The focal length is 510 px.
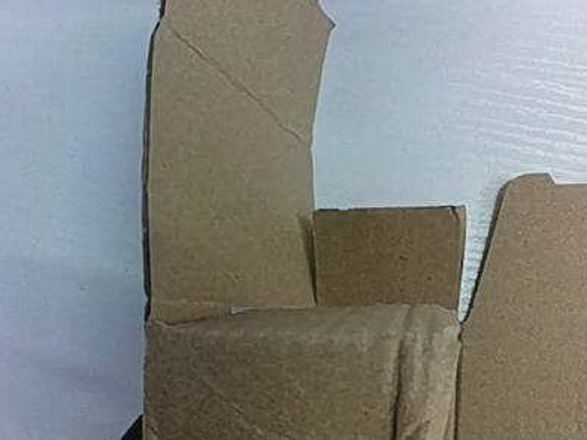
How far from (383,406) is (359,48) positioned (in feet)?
0.47

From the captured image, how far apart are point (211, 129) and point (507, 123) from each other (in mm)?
110

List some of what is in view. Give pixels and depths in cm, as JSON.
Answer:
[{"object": "folded wall", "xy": [296, 425], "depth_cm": 7.1}]

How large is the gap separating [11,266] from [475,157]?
0.597ft

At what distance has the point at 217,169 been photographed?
0.12 metres

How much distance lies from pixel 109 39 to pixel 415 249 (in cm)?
15.0

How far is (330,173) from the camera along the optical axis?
17.3 cm

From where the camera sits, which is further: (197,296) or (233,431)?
(197,296)

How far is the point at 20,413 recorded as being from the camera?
0.563 feet

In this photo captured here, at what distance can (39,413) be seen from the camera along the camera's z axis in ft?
0.56

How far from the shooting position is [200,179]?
0.11 metres

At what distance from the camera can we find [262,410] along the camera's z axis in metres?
0.07

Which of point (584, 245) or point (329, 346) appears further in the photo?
point (584, 245)

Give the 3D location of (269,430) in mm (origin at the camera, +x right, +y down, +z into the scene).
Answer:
(-3, 31, 71)

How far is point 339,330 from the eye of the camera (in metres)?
0.07

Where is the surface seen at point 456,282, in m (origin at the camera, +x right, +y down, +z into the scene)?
(0.052, 0.021, 0.158)

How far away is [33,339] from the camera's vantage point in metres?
0.18

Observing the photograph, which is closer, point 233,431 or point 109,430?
point 233,431
